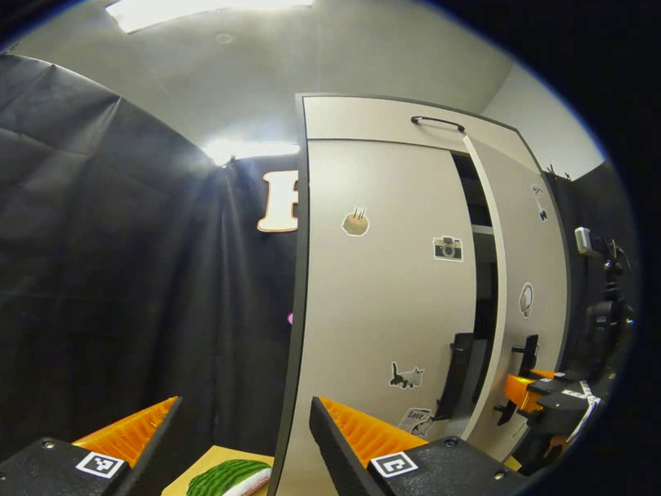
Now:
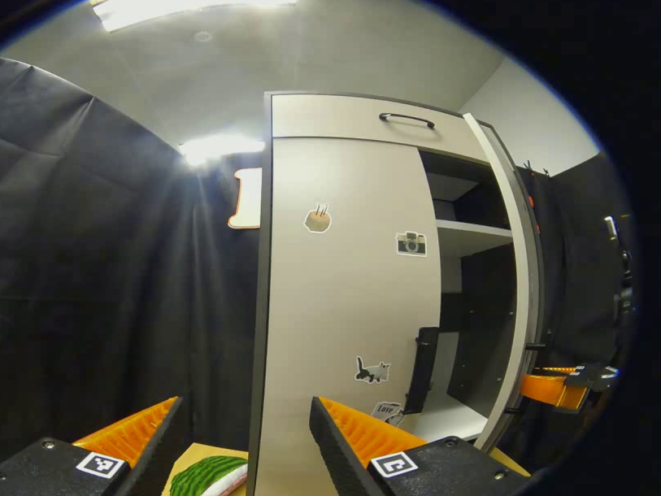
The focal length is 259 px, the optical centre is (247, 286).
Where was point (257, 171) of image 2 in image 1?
[289, 174]
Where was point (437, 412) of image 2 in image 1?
[464, 418]
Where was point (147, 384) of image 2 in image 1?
[172, 385]
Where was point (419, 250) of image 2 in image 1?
[456, 255]
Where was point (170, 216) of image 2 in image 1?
[199, 218]
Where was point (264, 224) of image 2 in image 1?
[302, 227]
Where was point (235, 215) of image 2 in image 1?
[264, 218]
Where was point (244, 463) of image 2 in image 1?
[265, 467]
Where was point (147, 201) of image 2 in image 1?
[176, 202]
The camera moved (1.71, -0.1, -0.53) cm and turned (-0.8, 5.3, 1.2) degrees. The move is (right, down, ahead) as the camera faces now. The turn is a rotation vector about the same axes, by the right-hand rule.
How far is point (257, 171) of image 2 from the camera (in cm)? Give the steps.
Match in image 1: (289, 174)
Lens distortion: too large to triangulate
Estimated depth ≈ 96.1 cm
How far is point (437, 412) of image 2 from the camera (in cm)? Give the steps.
Match in image 1: (464, 418)
Lens distortion: too large to triangulate
Estimated depth ≈ 42.8 cm
